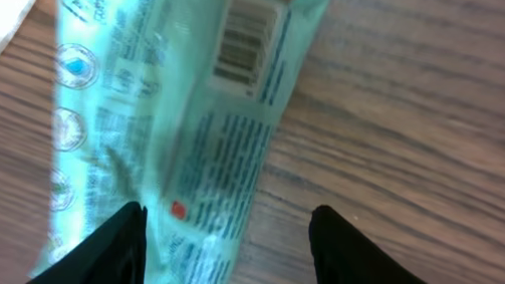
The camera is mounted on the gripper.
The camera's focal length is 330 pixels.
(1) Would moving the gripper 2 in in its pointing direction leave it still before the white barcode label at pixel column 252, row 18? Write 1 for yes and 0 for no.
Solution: 0
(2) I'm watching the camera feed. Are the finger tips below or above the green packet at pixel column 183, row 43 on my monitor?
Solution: below
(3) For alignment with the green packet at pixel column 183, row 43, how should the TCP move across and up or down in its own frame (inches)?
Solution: 0.7 in left; 1.8 in up
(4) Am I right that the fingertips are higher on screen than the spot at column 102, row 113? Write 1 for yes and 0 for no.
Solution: 0
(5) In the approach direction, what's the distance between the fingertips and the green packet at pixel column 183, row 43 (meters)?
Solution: 0.030 m
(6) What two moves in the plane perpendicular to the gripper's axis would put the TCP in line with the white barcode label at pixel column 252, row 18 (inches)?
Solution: 0.2 in right; 2.1 in up
